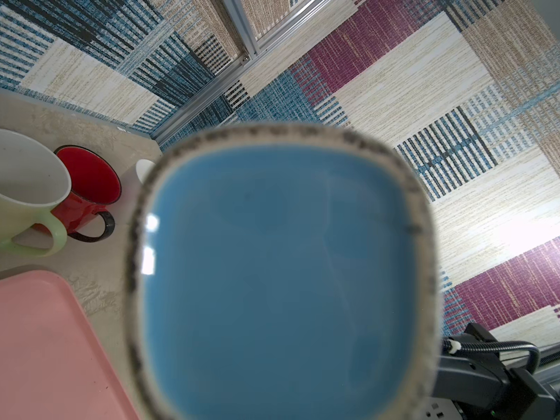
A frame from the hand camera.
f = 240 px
Looking at this frame, how far are the fingertips from the red mug seen at (96,184)?
1) 13 centimeters
2) 64 centimeters
3) 22 centimeters
4) 37 centimeters

4)

Looking at this frame, how far are the fingertips from the pink tray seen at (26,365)?
1) 14 centimeters
2) 3 centimeters
3) 6 centimeters
4) 29 centimeters

4)

Looking at this frame, how far are the fingertips from the green mug seen at (5,178)?
1) 34 centimeters
2) 17 centimeters
3) 67 centimeters
4) 9 centimeters

1)

